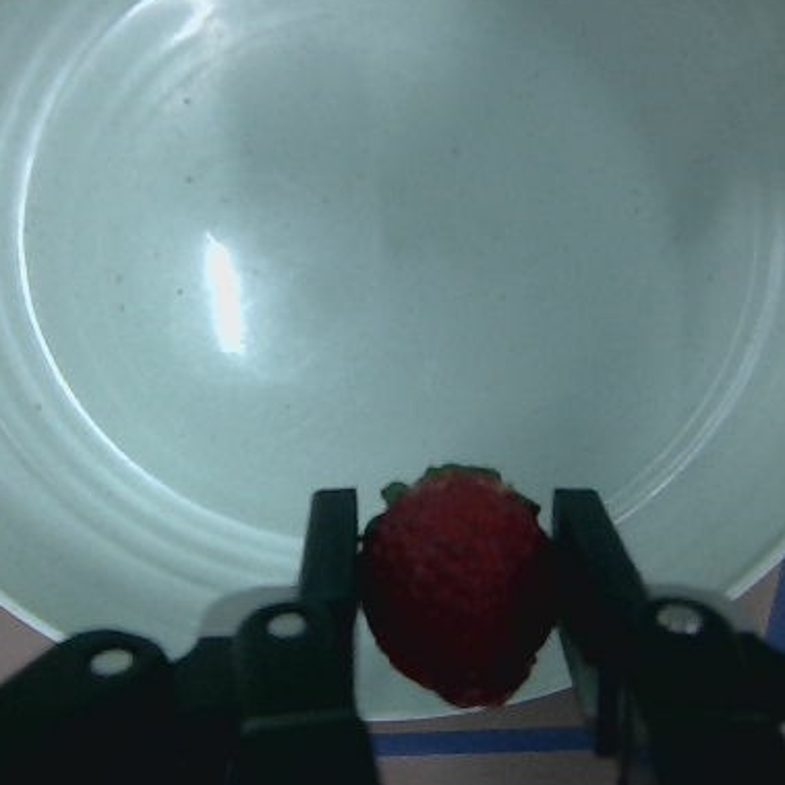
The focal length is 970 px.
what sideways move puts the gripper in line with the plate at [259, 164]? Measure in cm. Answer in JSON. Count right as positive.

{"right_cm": -3.6}

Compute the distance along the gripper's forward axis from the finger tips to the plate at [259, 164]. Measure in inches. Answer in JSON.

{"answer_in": 1.1}

